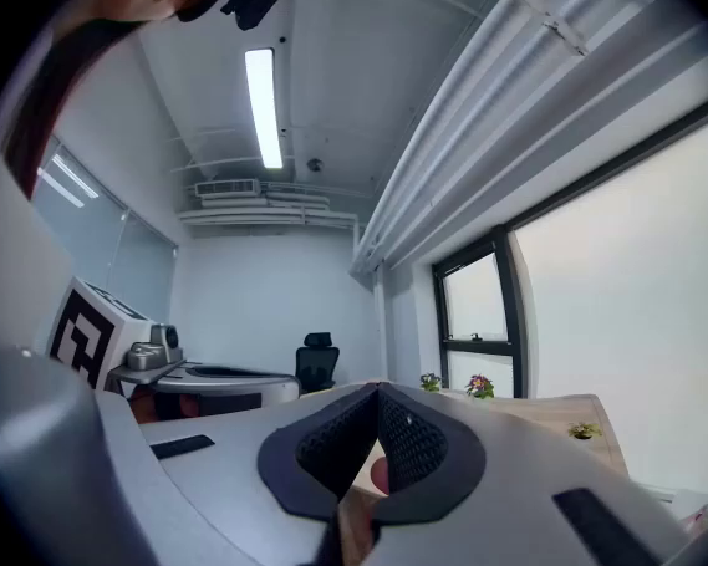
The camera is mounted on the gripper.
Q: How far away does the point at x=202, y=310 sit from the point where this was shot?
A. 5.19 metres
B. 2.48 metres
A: B
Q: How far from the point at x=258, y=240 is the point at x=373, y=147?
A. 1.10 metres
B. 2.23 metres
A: B
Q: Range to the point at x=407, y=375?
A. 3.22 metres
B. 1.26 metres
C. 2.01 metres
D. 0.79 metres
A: C
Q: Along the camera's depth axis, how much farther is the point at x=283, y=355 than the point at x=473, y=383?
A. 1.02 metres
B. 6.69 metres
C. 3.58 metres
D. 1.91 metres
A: D
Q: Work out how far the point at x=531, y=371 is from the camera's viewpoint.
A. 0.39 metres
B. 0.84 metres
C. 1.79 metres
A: B
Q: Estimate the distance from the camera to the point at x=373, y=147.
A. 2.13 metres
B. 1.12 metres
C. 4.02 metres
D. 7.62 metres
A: A
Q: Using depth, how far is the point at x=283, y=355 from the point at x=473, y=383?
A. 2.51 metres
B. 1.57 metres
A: A
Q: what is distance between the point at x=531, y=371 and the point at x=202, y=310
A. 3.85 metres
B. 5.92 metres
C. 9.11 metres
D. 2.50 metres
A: A
